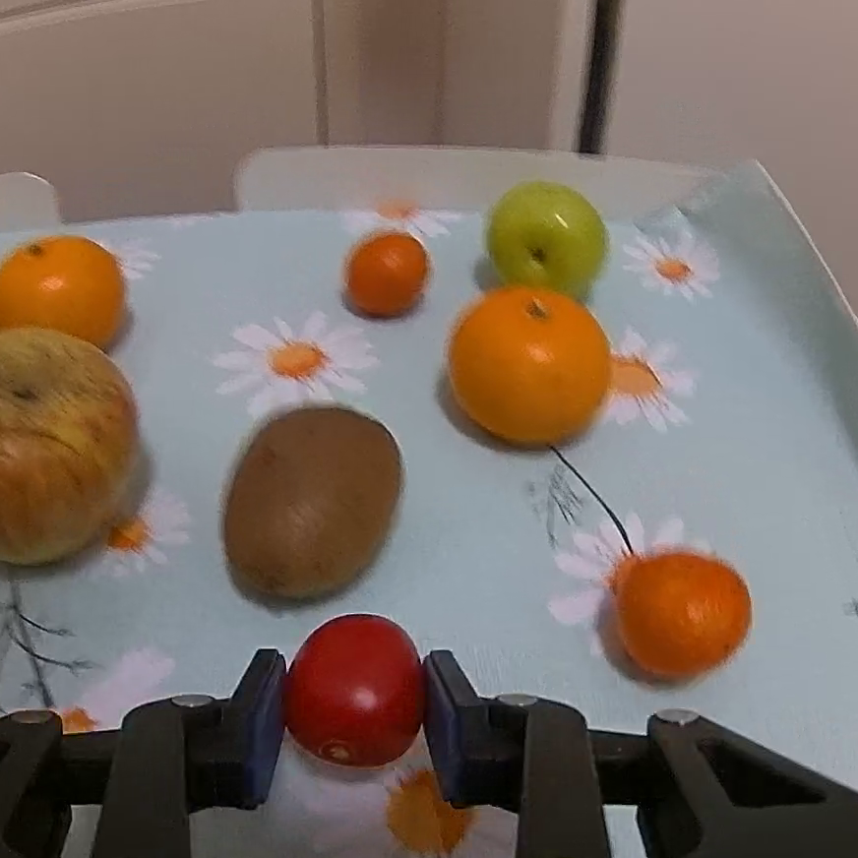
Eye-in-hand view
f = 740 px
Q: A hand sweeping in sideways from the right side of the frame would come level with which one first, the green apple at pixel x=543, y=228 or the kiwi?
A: the green apple
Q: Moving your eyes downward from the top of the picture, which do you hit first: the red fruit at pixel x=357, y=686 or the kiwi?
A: the kiwi
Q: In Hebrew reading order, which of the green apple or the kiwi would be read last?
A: the kiwi
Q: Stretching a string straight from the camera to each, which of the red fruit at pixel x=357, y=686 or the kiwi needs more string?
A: the kiwi
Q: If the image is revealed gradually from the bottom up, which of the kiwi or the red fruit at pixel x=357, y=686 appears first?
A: the red fruit
